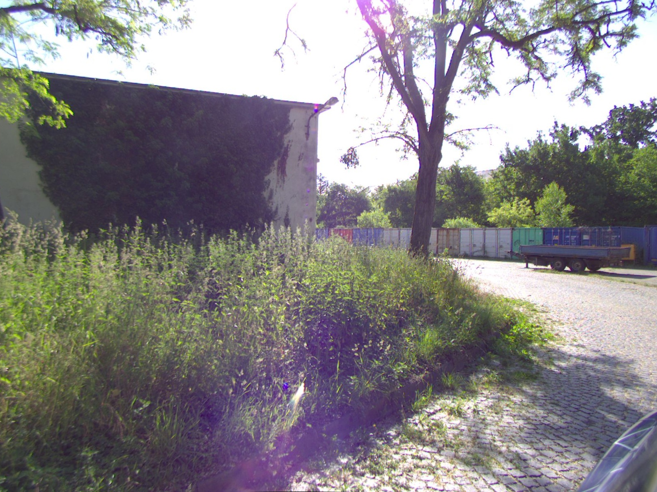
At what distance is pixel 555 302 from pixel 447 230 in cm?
2912

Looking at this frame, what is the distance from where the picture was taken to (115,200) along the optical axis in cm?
1009

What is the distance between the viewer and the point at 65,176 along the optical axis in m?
9.33

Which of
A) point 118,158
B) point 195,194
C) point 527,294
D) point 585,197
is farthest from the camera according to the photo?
point 585,197

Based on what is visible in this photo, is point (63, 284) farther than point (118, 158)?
No

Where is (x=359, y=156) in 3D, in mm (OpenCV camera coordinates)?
(899, -2527, 11973)

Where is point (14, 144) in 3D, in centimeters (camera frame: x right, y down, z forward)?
(-722, -225, 888)

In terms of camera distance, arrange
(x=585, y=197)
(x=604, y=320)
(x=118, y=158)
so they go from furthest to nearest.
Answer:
(x=585, y=197) → (x=118, y=158) → (x=604, y=320)

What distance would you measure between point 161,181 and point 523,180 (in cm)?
4897

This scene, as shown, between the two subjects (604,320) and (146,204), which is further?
(146,204)

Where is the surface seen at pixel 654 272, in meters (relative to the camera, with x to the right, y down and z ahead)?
(17.18, 1.31, 22.87)

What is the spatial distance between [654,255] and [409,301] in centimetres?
2869

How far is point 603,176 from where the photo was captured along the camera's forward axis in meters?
49.1

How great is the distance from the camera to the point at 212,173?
11784 millimetres

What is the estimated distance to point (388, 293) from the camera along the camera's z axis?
5359 millimetres

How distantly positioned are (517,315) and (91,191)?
10.1m

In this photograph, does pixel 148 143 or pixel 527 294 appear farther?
pixel 527 294

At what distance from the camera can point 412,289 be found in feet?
20.8

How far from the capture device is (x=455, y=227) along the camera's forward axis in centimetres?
3826

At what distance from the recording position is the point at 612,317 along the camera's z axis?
862 centimetres

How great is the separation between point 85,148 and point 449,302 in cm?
898

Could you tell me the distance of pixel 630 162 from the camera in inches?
2070

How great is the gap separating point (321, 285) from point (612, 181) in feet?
190
